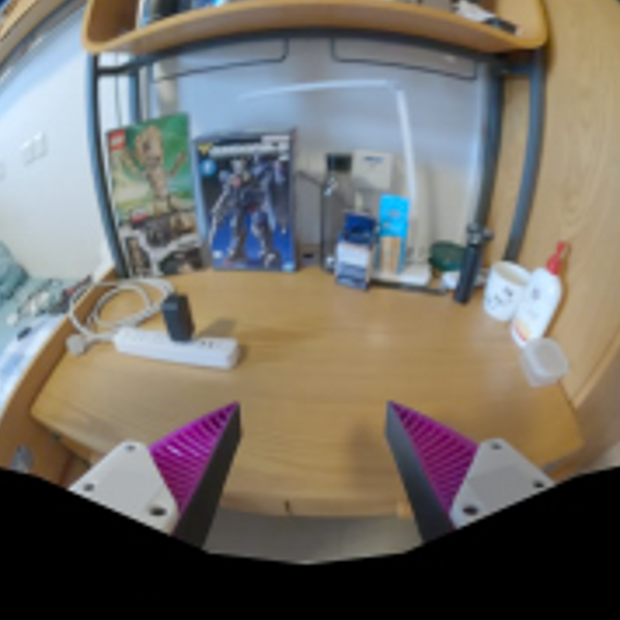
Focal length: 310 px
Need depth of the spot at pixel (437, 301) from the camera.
58.1 cm
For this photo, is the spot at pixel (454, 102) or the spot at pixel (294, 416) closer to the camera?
the spot at pixel (294, 416)
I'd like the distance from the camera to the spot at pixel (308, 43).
47.9 cm
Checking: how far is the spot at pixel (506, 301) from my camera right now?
49.1 cm
